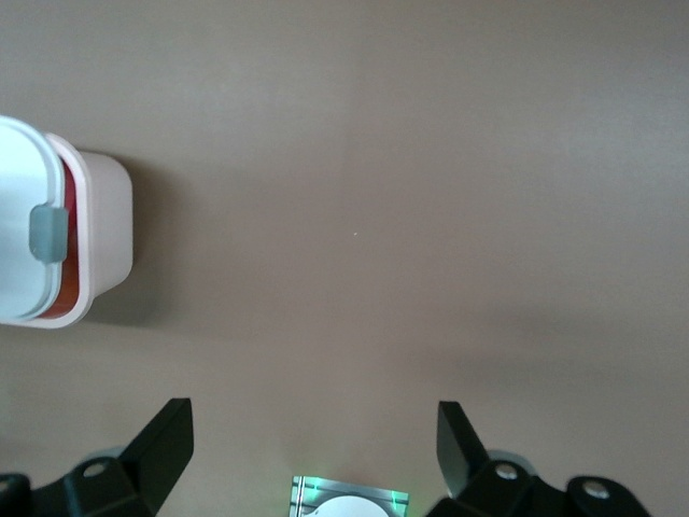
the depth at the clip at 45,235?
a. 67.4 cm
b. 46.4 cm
b.
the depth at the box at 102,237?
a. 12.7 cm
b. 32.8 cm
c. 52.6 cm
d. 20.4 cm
c.
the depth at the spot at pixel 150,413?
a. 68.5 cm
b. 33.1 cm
a.
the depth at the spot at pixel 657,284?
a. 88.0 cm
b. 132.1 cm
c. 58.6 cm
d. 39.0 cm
c.
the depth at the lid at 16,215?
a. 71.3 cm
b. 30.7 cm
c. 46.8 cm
c.
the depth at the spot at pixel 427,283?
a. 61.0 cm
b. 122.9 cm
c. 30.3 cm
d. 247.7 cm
a.
